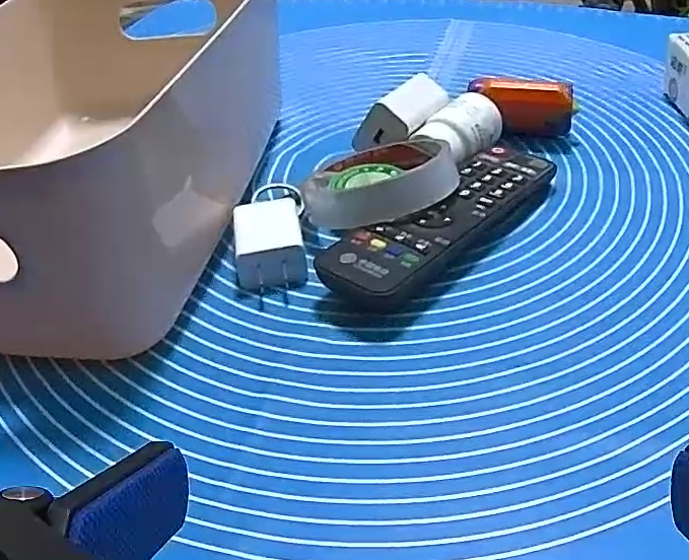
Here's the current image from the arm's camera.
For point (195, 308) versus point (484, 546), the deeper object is point (195, 308).
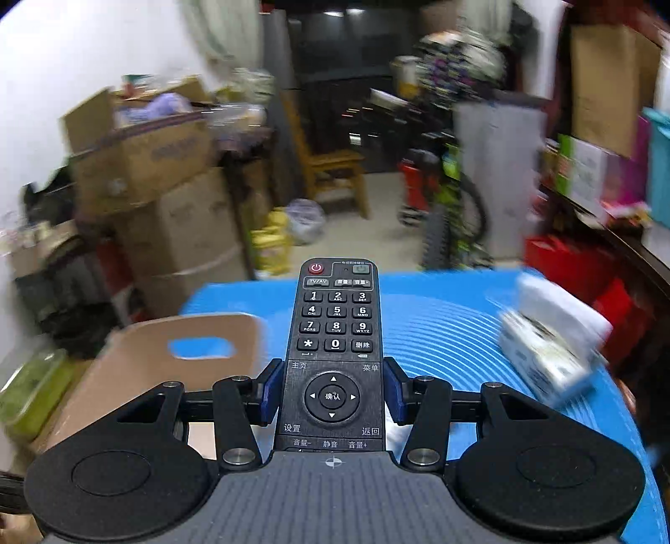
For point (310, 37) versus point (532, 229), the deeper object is point (310, 37).
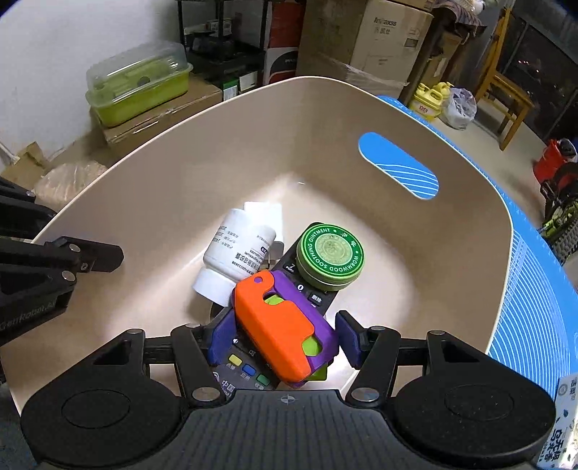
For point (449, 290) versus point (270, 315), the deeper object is point (449, 290).
